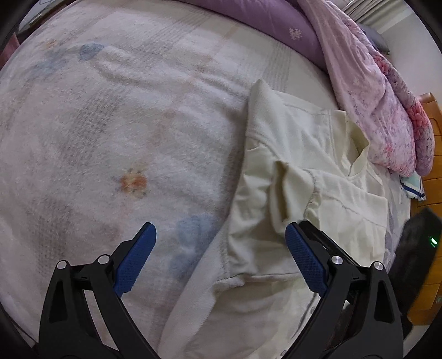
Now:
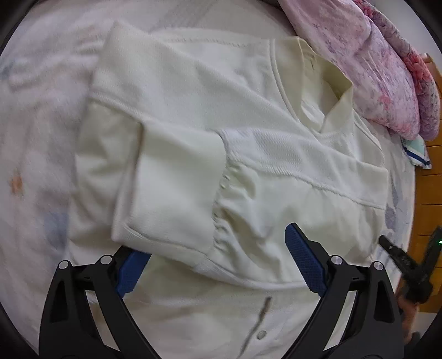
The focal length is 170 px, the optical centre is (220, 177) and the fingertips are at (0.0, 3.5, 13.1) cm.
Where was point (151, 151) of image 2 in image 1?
[289, 180]
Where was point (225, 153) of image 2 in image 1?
[313, 184]
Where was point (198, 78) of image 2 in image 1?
[301, 139]
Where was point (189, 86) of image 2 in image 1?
[299, 144]
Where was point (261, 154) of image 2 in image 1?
[324, 185]
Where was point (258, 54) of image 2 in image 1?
[323, 123]
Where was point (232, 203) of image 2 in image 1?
[313, 211]
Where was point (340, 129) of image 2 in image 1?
[358, 174]
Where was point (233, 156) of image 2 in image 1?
[316, 186]
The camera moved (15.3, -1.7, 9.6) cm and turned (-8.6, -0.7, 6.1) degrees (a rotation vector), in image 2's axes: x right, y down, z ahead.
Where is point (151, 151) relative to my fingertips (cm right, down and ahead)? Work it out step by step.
Same point in image 1: (289, 180)
Lens distortion: too large to triangulate
Depth by eye: about 10.8 cm
Right of the camera: about -4.8 cm
Down from the camera: about -1.8 cm
Offset = (right, down, depth) - fingertips = (-4.8, -1.8, 10.8) - (0.0, 3.5, 13.1) = (-4.8, -5.3, -2.3) cm
Would closing now pinch that exact spot? no
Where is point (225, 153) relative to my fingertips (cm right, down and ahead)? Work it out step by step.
Same point in image 1: (313, 184)
Lens distortion: too large to triangulate
Depth by eye: about 14.0 cm
Right of the camera = (x - centre x) * depth / focal length = (225 - 220) * 14.0 / 170 = 0.4 cm
Down from the camera = (y - centre y) * depth / focal length = (153 - 177) * 14.0 / 170 = -2.0 cm
Offset = (right, down, depth) - fingertips = (0.4, -2.0, 14.0) - (0.0, 3.5, 13.1) = (0.4, -5.5, 0.9) cm
Would closing now pinch that exact spot? no
